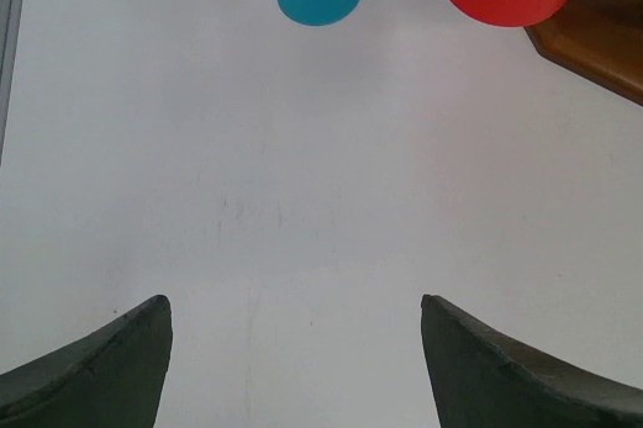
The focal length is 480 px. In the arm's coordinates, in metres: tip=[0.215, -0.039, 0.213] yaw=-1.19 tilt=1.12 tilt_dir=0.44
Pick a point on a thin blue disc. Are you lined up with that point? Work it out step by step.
Thin blue disc: pixel (311, 4)
Spot straight below the gripper: (335, 342)
Error right in the picture ≈ -0.012 m
Error up in the picture ≈ 0.285 m
Picture right, in the arm's axes = (cos(yaw), sin(yaw)) = (cos(-1.19), sin(-1.19)) = (0.372, -0.928)
Picture up, in the arm's axes = (-sin(yaw), cos(yaw)) = (0.928, 0.372)
Move = error right × picture right + error up × picture up = -0.012 × (0.372, -0.928) + 0.285 × (0.928, 0.372) = (0.260, 0.117) m
Goal = tip + move = (0.215, -0.039) + (0.260, 0.117) = (0.475, 0.078) m
Length of the move = √(0.260² + 0.117²) = 0.285 m
Lined up (within 0.02 m)? 0.285 ≥ 0.02, so no
